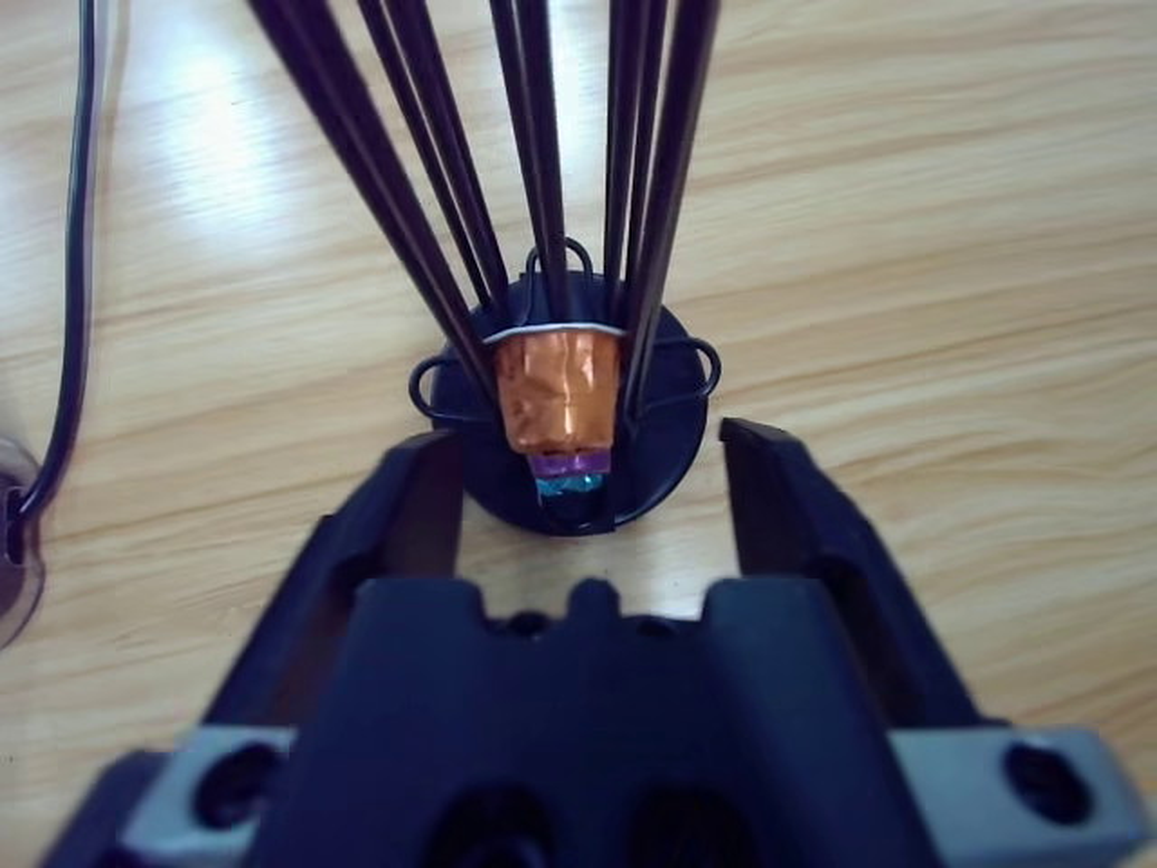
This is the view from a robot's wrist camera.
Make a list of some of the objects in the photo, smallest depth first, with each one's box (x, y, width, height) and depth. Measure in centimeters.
- copper coffee capsule: [490, 324, 130, 132]; 10.8 cm
- clear plastic round object: [0, 439, 45, 210]; 20.2 cm
- black cable: [18, 0, 80, 523]; 21.6 cm

